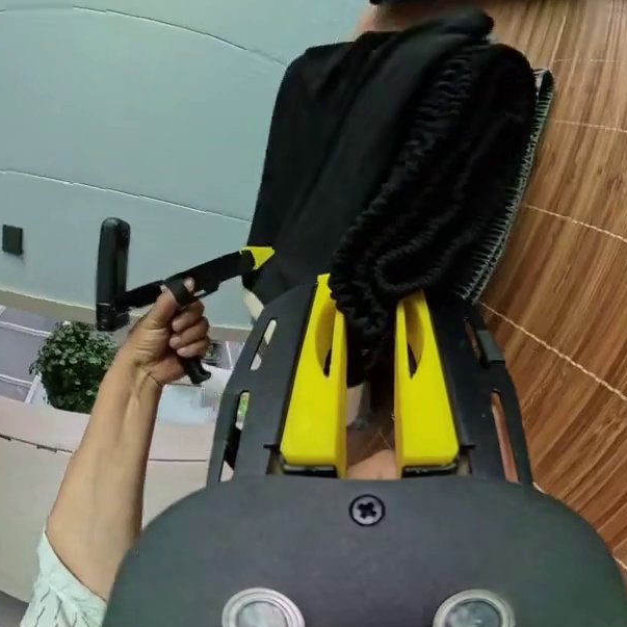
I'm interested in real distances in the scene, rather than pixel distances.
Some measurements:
Q1. how far the point at [434, 497] from the point at [348, 523]
A1. roughly 1.7 cm

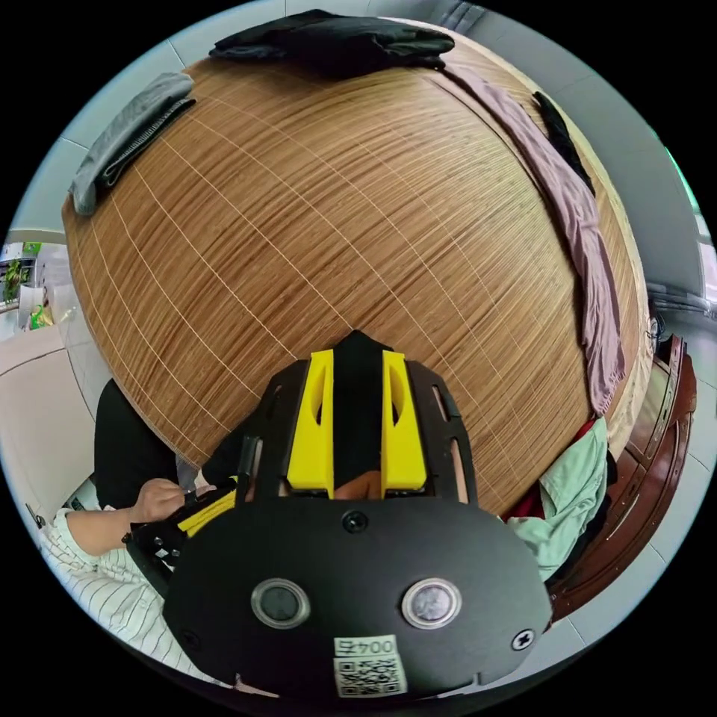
Q2. how far the point at [352, 541] from the point at [231, 447]
A2. roughly 22.8 cm

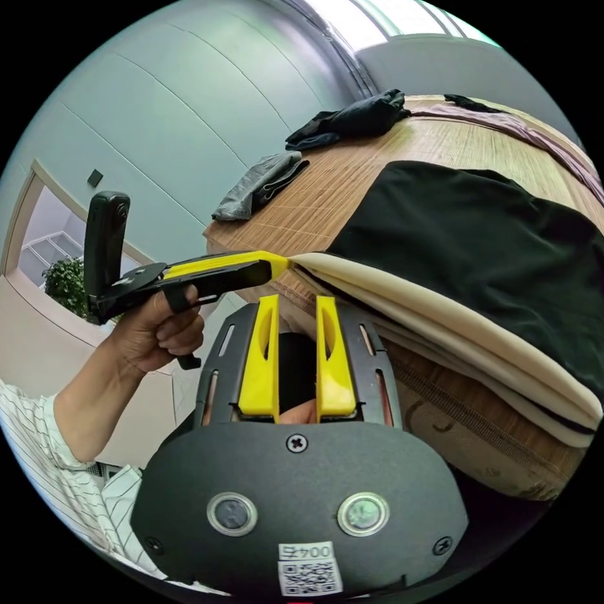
Q3. how far the point at [428, 358] from the point at [159, 436]
A3. roughly 176.5 cm

